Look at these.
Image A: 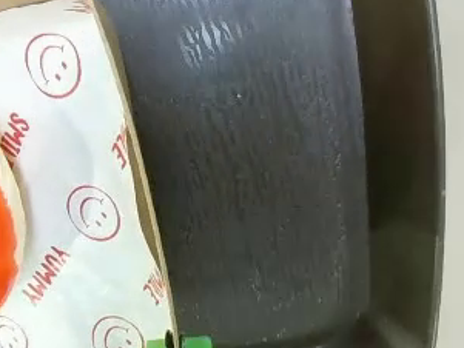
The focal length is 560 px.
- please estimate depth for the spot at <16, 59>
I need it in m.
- 0.149 m
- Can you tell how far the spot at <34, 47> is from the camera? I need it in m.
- 0.149 m
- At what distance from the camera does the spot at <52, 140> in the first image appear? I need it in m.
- 0.154 m
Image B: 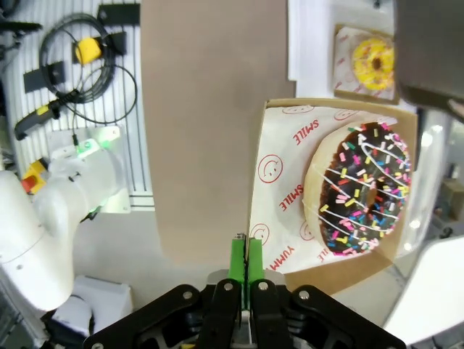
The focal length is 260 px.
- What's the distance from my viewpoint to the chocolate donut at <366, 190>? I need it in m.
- 0.139 m
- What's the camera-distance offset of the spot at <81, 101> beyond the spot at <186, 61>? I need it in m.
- 0.145 m
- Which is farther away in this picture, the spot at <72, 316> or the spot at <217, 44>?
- The spot at <72, 316>
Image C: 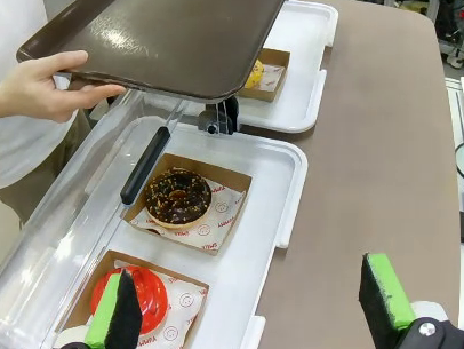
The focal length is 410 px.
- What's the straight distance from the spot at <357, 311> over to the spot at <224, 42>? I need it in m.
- 0.380 m
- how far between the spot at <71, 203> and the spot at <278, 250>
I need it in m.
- 0.279 m
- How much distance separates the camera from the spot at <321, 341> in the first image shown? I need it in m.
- 0.222 m
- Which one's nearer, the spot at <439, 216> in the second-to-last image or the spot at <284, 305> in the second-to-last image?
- The spot at <284, 305> in the second-to-last image
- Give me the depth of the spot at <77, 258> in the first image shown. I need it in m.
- 0.164 m
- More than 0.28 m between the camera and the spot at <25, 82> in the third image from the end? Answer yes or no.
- No
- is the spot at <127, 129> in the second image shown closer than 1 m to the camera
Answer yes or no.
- Yes
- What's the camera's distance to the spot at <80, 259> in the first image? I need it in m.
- 0.164 m
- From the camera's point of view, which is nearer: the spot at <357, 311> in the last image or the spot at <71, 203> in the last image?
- The spot at <71, 203> in the last image
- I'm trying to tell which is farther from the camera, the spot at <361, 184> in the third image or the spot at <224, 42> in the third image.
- The spot at <361, 184> in the third image
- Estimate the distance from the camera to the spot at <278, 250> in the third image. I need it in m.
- 0.546 m
